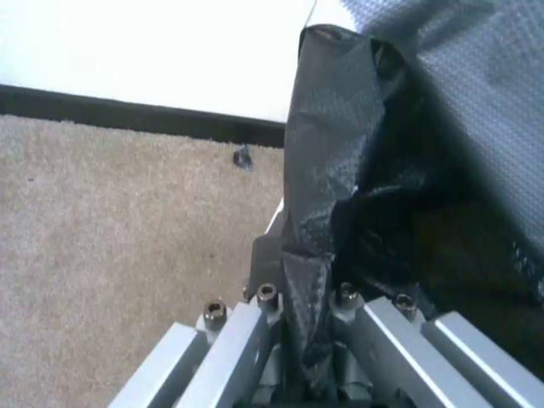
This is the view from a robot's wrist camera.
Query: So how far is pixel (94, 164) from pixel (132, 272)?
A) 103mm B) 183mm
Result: B
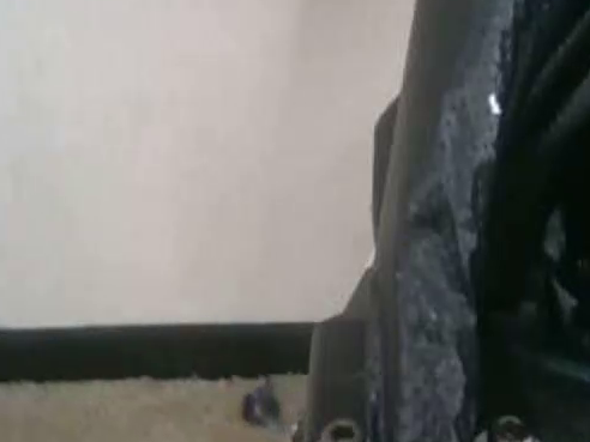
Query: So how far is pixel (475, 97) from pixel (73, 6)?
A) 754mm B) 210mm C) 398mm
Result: C
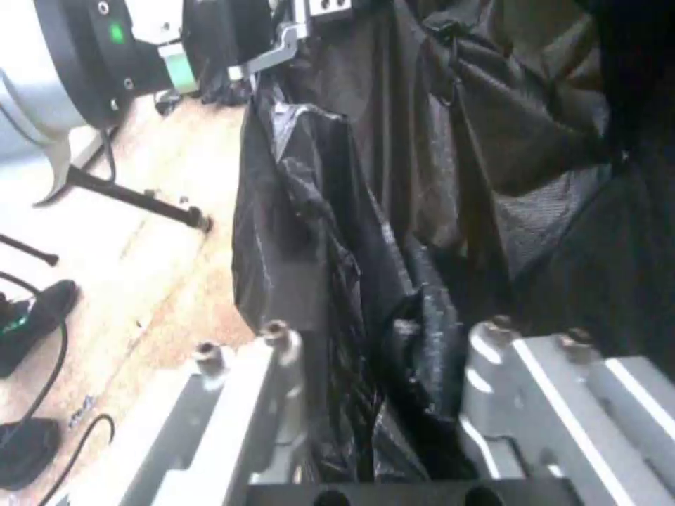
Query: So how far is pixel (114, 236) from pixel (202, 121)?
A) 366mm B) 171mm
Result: A
